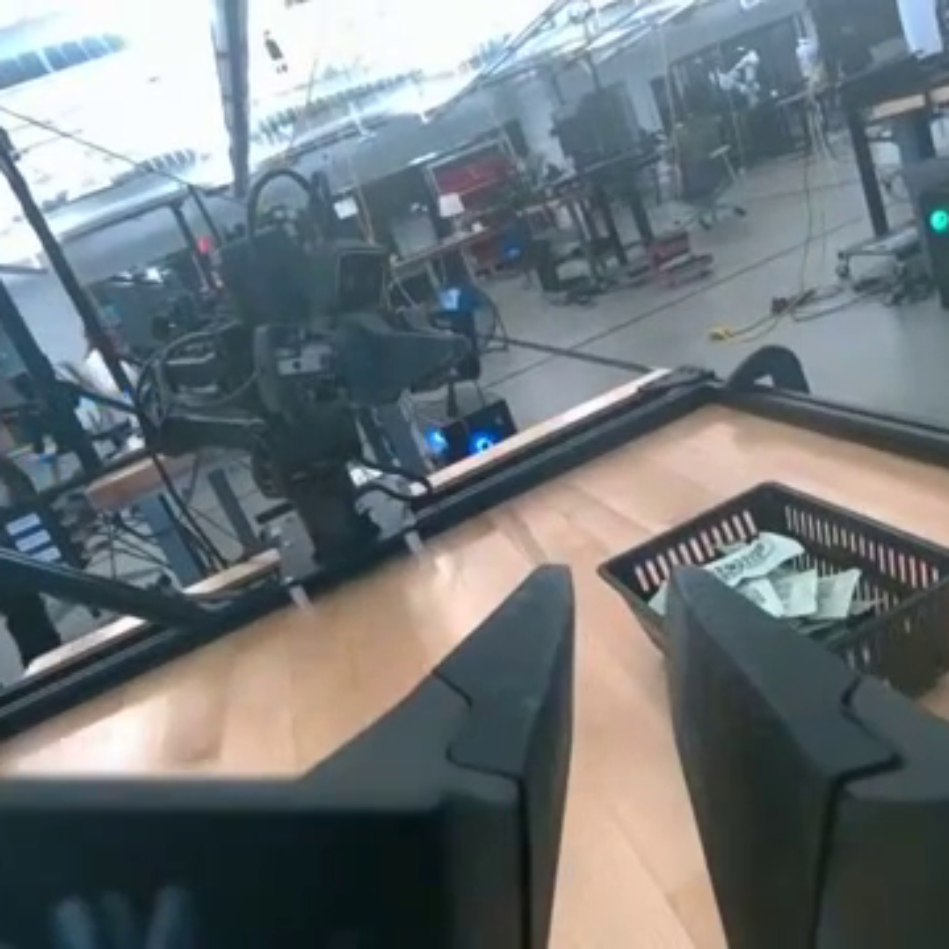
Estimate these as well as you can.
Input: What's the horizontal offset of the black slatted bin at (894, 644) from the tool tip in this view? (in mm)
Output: Close to 129 millimeters right.
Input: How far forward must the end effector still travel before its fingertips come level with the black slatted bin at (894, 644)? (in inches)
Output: Roughly 7.8 inches.
